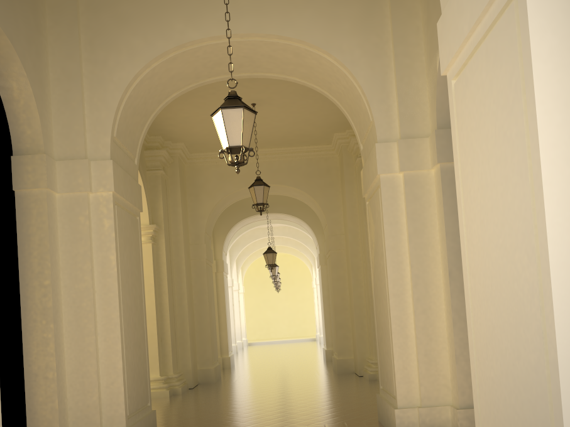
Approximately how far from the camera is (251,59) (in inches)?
342

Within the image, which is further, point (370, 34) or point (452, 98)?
point (370, 34)

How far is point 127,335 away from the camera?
7474 mm

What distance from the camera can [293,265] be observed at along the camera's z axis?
42.5 metres

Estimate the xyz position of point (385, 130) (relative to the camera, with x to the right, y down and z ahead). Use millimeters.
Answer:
(1366, -1103, 7685)

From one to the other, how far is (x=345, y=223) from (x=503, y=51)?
12143mm

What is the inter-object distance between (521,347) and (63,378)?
5.81m

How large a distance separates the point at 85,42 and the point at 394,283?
529cm

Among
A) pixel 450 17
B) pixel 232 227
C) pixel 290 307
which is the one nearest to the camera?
pixel 450 17

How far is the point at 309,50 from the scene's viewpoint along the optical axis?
812cm

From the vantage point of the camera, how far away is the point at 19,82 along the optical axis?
23.1 feet

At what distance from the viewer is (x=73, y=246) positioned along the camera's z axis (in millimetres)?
7300

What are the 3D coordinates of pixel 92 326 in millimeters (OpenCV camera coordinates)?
(-2519, 1476, 7103)

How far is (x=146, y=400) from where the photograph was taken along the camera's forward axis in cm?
806

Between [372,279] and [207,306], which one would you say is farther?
[207,306]

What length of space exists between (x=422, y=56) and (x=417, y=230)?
236cm

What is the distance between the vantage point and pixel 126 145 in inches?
329

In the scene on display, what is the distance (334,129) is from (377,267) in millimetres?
7541

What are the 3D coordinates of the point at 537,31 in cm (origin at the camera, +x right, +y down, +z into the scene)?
(135, -96, 308)

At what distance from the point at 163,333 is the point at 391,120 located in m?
8.69

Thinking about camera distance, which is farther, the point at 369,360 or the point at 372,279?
the point at 369,360

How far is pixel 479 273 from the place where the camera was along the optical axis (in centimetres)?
388

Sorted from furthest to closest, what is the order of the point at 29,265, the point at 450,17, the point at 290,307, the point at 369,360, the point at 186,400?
the point at 290,307
the point at 369,360
the point at 186,400
the point at 29,265
the point at 450,17
